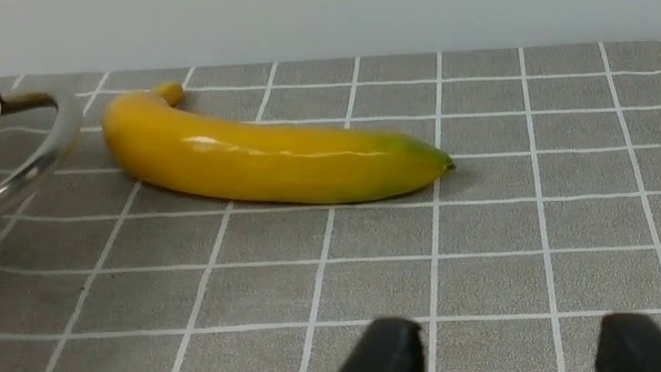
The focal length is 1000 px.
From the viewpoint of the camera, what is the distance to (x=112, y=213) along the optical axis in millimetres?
401

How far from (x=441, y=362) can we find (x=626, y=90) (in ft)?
0.586

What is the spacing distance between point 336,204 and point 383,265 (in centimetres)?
4.1

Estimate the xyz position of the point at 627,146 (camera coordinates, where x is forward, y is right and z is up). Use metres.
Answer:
(0.407, 0.123, 0.016)

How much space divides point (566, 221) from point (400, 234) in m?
0.063

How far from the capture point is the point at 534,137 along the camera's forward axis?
0.421 meters

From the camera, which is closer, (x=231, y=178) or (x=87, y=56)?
(x=231, y=178)

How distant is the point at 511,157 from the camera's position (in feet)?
1.351

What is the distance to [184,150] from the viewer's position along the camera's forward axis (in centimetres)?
38.7

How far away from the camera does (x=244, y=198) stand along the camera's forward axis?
15.29 inches

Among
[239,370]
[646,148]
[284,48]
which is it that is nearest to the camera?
[239,370]

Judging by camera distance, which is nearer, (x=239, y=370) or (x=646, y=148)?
(x=239, y=370)

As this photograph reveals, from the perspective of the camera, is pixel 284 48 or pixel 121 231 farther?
pixel 284 48

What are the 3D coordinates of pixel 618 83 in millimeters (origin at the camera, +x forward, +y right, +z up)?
(446, 131, 46)

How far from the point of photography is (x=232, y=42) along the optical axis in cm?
49.4

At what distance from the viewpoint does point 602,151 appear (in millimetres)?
406

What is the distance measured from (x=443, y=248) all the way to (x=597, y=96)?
0.122 metres

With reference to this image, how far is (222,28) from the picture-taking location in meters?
0.489

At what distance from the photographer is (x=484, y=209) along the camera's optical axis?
0.385 meters

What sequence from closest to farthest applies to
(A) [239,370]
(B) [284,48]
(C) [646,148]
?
(A) [239,370] → (C) [646,148] → (B) [284,48]

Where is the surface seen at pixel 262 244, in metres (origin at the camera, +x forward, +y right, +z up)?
(0.373, -0.024, -0.021)

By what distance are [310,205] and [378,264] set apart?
4.4cm

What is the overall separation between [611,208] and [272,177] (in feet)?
0.423
